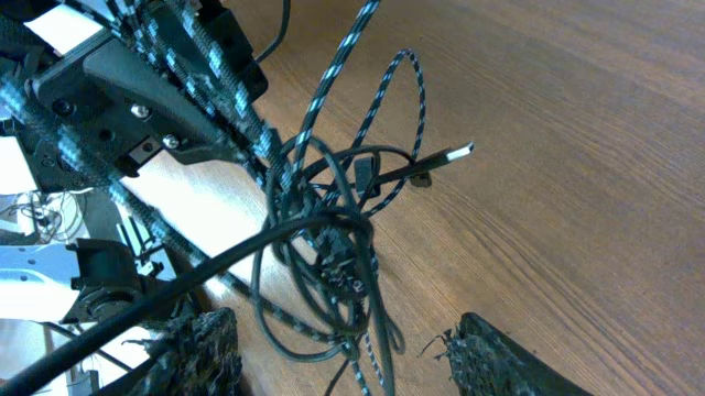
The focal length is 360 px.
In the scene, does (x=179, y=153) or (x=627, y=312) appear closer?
(x=179, y=153)

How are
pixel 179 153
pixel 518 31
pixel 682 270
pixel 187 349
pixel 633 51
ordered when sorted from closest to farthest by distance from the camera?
pixel 187 349
pixel 179 153
pixel 682 270
pixel 633 51
pixel 518 31

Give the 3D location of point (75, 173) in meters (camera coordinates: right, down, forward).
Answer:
(-0.196, -0.017, 0.254)

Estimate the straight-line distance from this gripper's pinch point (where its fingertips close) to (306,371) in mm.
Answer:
366

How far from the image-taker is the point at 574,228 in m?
0.381

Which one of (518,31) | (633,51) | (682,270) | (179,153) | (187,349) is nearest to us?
(187,349)

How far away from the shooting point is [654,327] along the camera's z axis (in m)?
0.325

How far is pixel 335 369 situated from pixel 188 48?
0.366m

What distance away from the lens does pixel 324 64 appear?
0.609 metres

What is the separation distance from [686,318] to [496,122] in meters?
0.274

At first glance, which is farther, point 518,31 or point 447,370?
point 518,31

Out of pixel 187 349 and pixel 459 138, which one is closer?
pixel 187 349

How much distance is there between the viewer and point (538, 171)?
1.371ft

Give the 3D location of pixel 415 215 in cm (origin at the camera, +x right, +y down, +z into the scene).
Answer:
(8.3, 2.3, 44.7)

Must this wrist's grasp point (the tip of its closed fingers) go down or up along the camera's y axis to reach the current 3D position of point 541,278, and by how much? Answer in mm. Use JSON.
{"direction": "down", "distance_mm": 51}

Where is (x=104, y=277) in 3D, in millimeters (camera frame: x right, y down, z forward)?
(-254, 84, 368)

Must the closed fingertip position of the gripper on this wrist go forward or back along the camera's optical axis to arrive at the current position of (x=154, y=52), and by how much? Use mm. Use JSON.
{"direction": "forward", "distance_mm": 57}

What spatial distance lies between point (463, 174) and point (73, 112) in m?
0.391

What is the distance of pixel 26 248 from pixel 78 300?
0.229ft

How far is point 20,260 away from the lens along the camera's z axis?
1.083 feet

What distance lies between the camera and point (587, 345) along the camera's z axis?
336mm

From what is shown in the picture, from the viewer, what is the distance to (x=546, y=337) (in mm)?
350

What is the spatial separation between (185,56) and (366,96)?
16.58 inches

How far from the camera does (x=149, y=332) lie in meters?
0.457

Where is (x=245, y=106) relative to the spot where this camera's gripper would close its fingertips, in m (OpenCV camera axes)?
(-0.041, -0.071, 0.048)

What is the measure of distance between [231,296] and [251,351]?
0.265 ft

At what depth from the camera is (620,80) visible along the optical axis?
428mm
